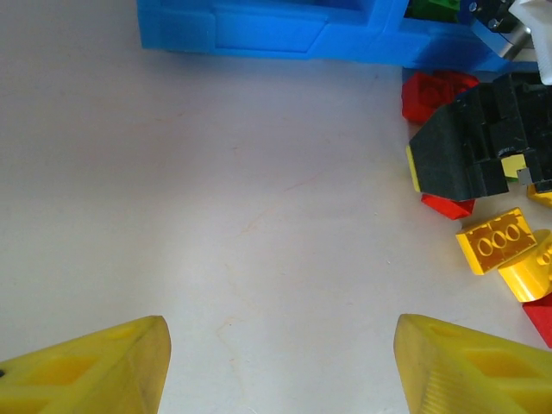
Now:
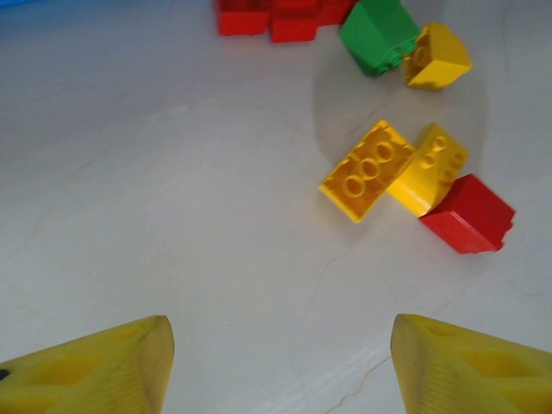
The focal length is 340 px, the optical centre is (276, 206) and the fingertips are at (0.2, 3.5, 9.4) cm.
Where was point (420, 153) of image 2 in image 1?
[537, 248]
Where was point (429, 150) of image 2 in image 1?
[545, 250]
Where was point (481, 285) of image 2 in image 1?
out of view
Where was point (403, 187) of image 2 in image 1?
[513, 273]
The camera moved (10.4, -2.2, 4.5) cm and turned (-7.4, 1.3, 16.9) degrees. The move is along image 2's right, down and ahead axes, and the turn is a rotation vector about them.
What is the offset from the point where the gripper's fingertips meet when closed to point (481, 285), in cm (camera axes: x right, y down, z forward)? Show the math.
Same point in image 1: out of view, so can't triangulate
Depth by eye ≈ 23.0 cm
Right of the camera = (x - centre x) × depth / focal length = (481 - 276) × 23.0 / 340 = 13.9 cm
Down from the camera = (y - centre y) × depth / focal length = (285 - 206) × 23.0 / 340 = 5.3 cm
Offset = (right, down, depth) - fingertips = (13.9, 5.3, 23.0) - (0.2, 3.5, 9.4) = (13.7, 1.8, 13.6) cm
Between the fingers? no
